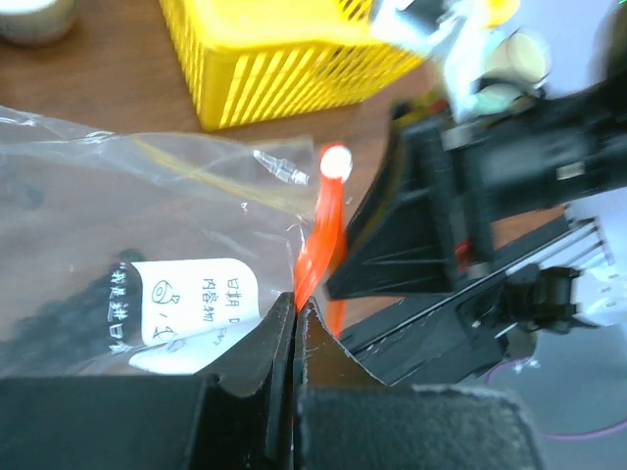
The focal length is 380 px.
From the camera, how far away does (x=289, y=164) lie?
51.6 cm

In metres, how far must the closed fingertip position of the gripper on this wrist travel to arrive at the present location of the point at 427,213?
0.087

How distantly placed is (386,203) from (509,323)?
507 millimetres

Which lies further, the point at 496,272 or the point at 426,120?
the point at 496,272

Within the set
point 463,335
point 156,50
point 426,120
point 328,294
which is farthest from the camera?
point 463,335

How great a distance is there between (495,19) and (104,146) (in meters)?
0.435

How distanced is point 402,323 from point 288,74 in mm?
369

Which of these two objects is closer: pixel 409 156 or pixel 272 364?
pixel 272 364

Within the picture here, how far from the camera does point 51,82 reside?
0.425m

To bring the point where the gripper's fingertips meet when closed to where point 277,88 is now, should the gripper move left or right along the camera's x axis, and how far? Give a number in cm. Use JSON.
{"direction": "left", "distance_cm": 3.6}

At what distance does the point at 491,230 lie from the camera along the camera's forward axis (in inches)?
7.66

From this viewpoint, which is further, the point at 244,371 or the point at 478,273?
the point at 478,273

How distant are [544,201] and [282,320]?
0.157 meters

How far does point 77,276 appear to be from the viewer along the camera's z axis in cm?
40.5

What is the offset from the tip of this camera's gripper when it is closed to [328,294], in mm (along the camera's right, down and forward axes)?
(14, 11, 96)

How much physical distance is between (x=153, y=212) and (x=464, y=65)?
1.242 ft

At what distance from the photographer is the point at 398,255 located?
0.215m

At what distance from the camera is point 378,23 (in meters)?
0.169

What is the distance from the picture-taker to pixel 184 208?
17.97 inches

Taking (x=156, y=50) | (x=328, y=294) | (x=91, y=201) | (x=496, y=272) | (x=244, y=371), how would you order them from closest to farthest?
(x=244, y=371) < (x=328, y=294) < (x=91, y=201) < (x=156, y=50) < (x=496, y=272)

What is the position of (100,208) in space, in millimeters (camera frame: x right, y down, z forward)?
(-245, -34, 423)

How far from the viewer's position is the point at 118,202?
43.1 centimetres

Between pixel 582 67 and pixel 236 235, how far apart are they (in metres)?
0.662

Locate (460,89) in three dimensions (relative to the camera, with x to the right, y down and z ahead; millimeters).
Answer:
(67, -71, 181)

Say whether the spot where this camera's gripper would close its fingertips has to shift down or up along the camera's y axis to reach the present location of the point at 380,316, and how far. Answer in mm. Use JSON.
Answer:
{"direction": "down", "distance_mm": 87}

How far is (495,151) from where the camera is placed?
18.8 cm

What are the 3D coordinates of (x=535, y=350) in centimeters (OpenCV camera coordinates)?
(36.3, 18.8, 63.6)
